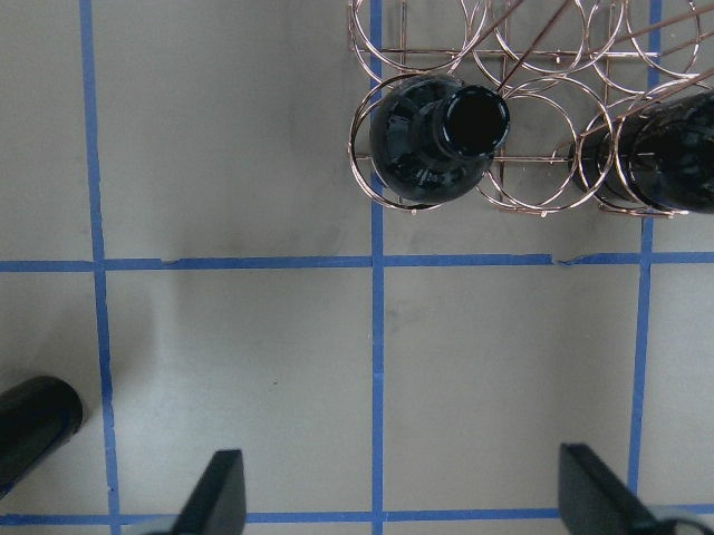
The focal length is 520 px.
### Is point (x=152, y=202) more distant from the camera than 93 centimeters? Write 1 for yes and 0 for no.
0

### Quick sanity check: the basket seen at (x=524, y=67) more than 70 centimeters out from the camera? Write 1 for yes and 0 for no.
0

### How long would a straight line from the basket seen at (x=524, y=67) to point (x=307, y=410) be in centimeters?
About 35 centimeters apart.

### Estimate how far from the lens point (x=370, y=416) is. Give it in centimeters.
47 centimeters, roughly.

### Compute the depth of point (x=667, y=424) in camera coordinates. Give it in centimeters.
47 centimeters from the camera.

